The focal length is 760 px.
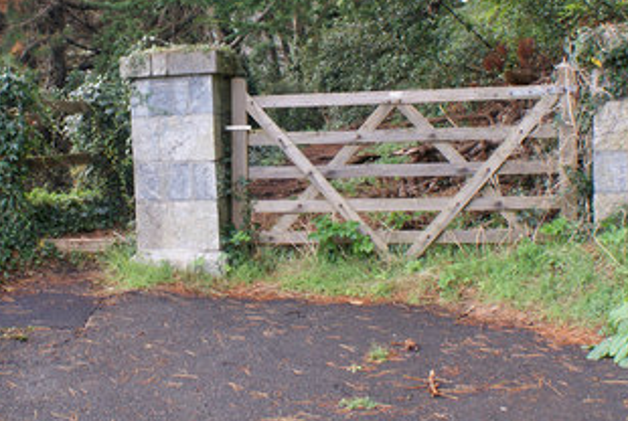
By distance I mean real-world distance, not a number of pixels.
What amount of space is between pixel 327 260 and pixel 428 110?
323cm

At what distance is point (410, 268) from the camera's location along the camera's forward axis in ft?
19.1

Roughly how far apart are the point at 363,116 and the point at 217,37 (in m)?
2.76

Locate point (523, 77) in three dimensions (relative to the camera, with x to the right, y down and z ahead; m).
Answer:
(2.24, -1.45, 8.48)

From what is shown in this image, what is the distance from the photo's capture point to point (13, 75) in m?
6.06

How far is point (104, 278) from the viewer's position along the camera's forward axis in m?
5.89

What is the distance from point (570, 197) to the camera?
19.6 feet

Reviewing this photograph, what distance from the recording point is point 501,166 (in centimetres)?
600

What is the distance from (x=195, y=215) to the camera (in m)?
5.91

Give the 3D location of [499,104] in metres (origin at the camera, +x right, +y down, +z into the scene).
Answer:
(1.88, -1.11, 8.07)

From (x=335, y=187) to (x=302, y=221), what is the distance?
1.94 ft

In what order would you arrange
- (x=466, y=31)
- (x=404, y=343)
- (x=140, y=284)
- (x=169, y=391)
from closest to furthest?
(x=169, y=391)
(x=404, y=343)
(x=140, y=284)
(x=466, y=31)

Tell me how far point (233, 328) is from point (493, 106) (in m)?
4.45

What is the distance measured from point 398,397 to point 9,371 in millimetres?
1952

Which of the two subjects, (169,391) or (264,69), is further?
(264,69)

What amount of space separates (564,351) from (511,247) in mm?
1637

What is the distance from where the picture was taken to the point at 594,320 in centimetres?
471

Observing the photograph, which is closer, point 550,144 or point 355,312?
point 355,312

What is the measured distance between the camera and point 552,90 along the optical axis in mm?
5923

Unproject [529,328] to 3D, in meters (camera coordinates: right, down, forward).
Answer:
(1.25, 0.68, 4.78)

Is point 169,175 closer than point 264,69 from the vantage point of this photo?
Yes

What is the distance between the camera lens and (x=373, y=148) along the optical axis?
338 inches

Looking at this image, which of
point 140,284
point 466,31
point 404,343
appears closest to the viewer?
point 404,343
